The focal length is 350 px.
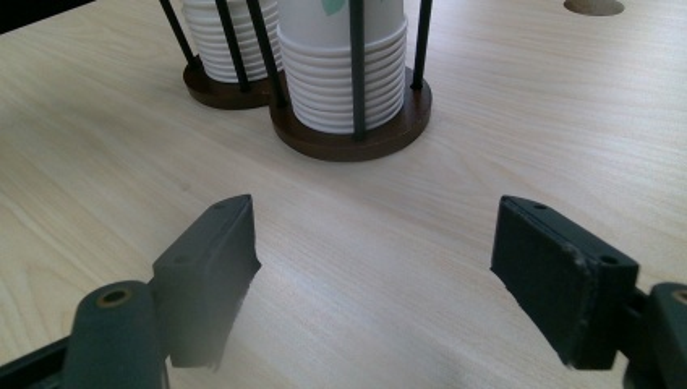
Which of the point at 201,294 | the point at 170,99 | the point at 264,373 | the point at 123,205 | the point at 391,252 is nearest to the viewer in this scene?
the point at 201,294

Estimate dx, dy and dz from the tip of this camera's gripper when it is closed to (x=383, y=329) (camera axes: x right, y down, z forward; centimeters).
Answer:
(0.7, 4.8, 2.8)

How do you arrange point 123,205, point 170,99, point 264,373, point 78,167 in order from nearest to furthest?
point 264,373, point 123,205, point 78,167, point 170,99

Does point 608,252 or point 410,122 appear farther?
point 410,122

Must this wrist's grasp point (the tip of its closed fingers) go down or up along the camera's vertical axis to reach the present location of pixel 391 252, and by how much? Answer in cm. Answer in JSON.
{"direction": "down", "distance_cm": 2.1}

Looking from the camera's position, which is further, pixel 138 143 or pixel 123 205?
pixel 138 143

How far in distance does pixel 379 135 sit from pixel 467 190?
0.06m

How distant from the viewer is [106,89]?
0.29 m

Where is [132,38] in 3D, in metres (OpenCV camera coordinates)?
(-0.220, -0.163, 0.365)

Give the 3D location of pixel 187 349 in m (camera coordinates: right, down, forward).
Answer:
(-0.030, 0.030, 0.067)

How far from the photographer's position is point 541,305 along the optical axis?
0.264 feet

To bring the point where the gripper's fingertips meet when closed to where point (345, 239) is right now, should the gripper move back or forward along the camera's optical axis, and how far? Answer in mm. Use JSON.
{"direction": "forward", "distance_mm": 59}

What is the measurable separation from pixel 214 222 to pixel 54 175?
0.695ft

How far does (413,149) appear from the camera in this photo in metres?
0.21

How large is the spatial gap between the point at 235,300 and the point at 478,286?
0.11 metres

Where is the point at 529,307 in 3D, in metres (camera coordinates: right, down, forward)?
(0.046, 0.028, 0.086)

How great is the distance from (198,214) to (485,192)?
154mm

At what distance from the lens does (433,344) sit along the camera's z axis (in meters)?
0.14

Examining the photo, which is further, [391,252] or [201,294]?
[391,252]

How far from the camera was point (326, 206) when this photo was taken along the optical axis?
0.19 metres

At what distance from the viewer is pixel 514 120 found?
22.3 centimetres

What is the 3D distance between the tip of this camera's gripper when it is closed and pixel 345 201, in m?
0.08

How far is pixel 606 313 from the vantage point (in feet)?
0.22

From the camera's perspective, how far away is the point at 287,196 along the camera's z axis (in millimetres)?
194

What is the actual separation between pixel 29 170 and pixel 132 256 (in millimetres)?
121

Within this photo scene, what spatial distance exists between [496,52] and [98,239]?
0.30m

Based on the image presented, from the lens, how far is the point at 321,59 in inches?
6.88
